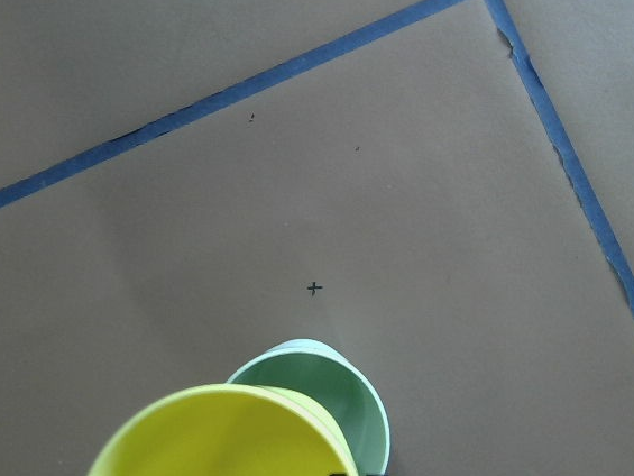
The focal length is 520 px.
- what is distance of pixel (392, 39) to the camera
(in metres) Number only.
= 0.303
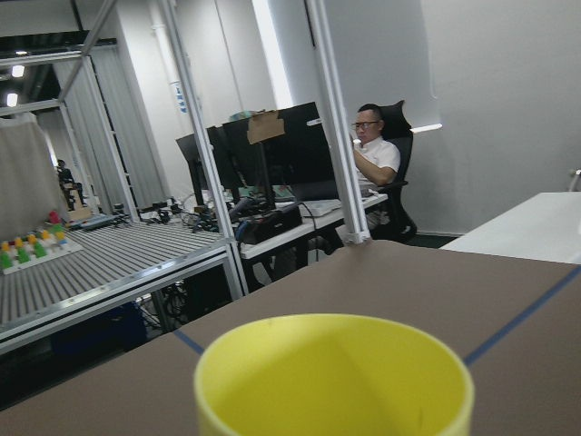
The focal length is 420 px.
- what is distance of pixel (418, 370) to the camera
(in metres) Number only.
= 0.144
